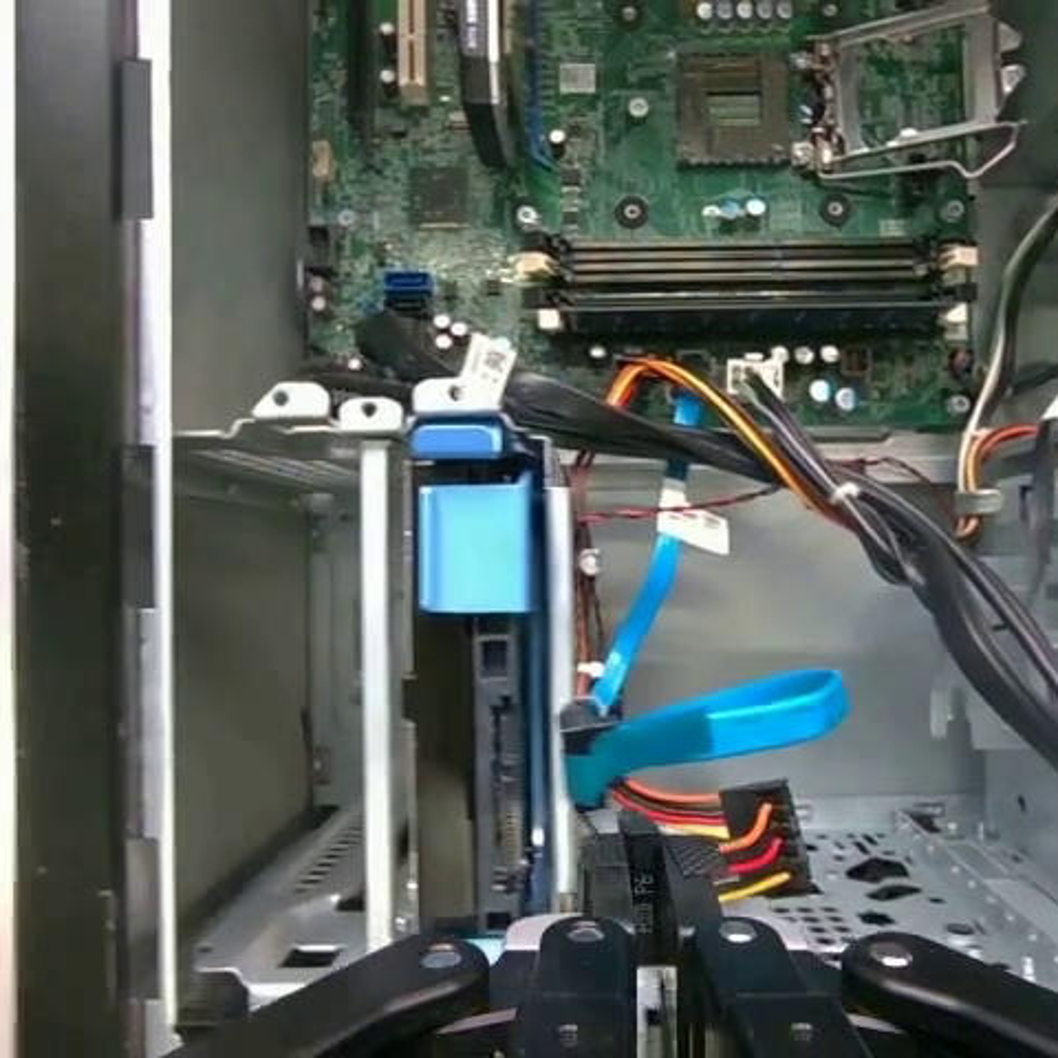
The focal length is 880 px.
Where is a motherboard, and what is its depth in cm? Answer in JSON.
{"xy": [583, 181], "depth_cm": 32.3}
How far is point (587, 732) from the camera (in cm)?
13.8
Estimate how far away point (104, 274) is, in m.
0.16
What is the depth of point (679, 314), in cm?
29.7
